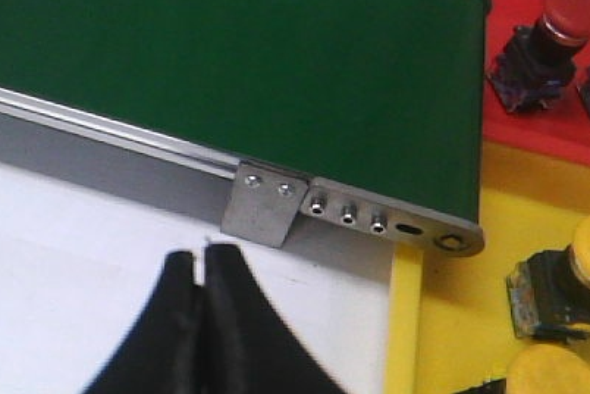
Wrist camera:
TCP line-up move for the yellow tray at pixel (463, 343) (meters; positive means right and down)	0.131, 0.166
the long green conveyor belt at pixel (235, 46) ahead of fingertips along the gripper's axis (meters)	0.259
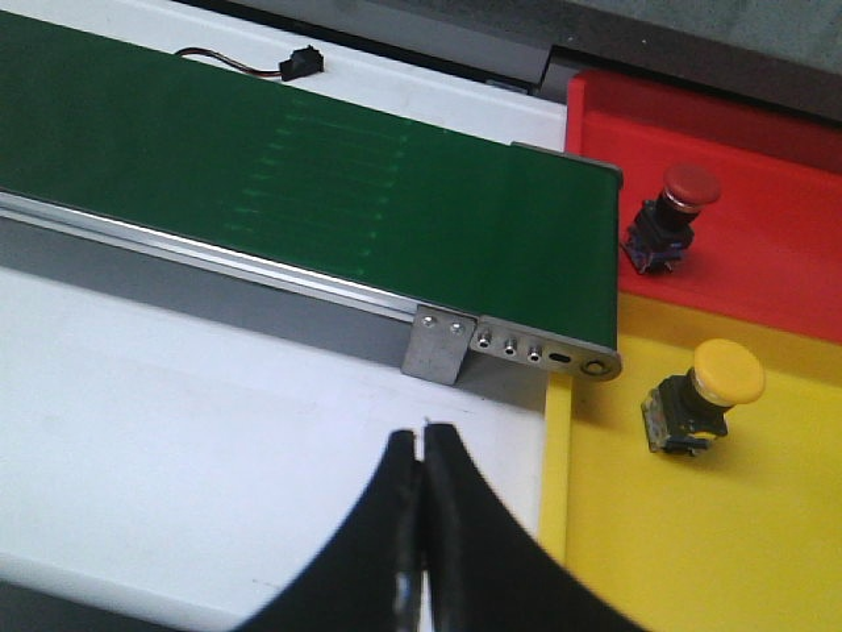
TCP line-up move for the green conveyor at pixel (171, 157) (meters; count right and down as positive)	-0.145, -0.017
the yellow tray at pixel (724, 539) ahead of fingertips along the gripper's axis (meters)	0.189
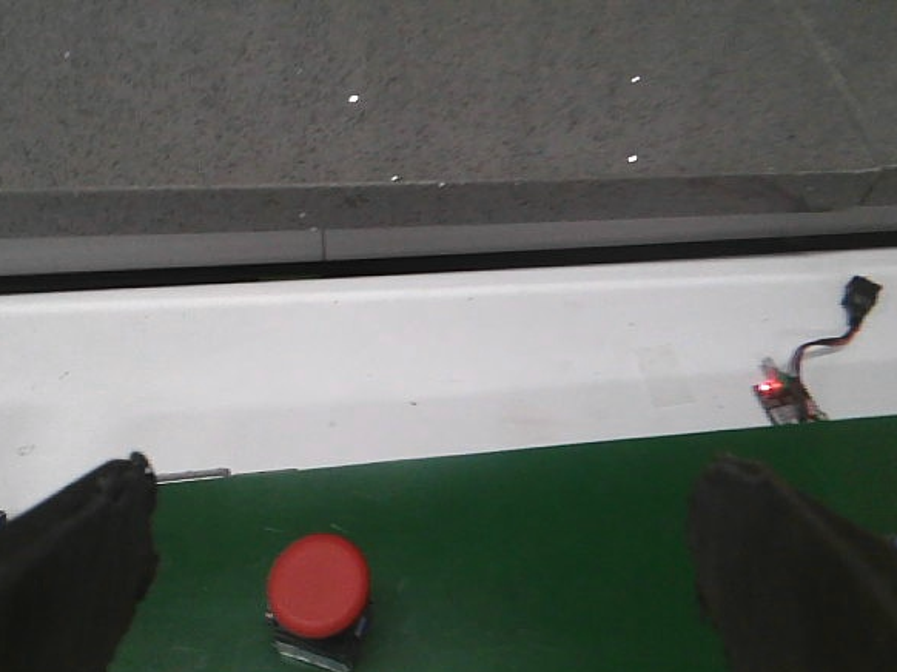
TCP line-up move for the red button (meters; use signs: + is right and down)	-0.040, 0.120
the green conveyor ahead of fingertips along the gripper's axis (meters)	0.192
